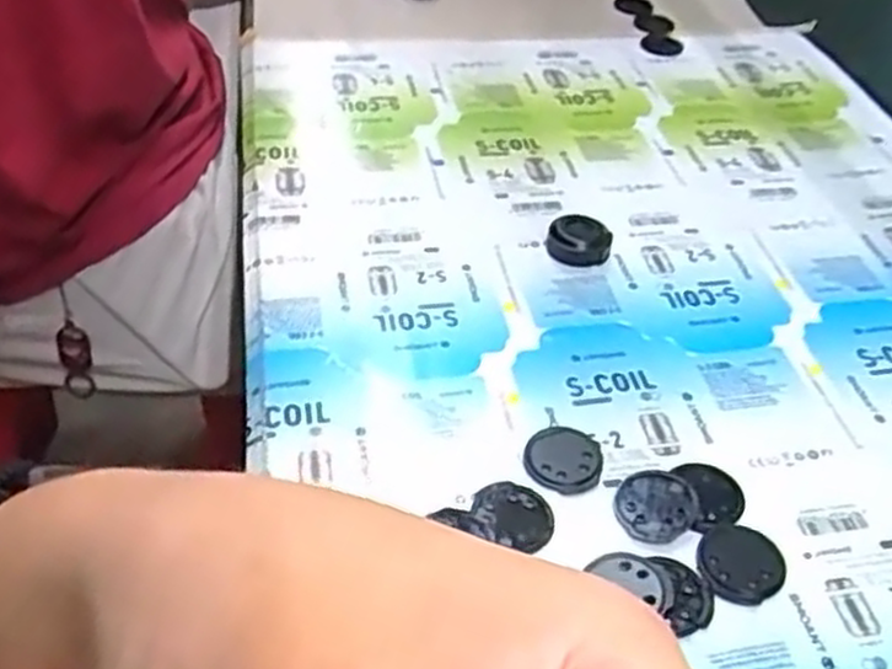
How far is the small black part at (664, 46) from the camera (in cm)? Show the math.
Edges: (640, 43), (683, 47)
Real size ≈ 2.9 cm
Apparent size = √((683 - 640)² + (47 - 43)²) = 43 px
Focal length ≈ 920 px
Distance = focal length × real size / apparent size = 920 × 2.9 / 43 = 62.0 cm
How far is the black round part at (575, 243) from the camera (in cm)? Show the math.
Edges: (545, 241), (612, 241)
Real size ≈ 3.3 cm
Apparent size = 612 - 545 = 67 px
Distance = focal length × real size / apparent size = 920 × 3.3 / 67 = 45.3 cm
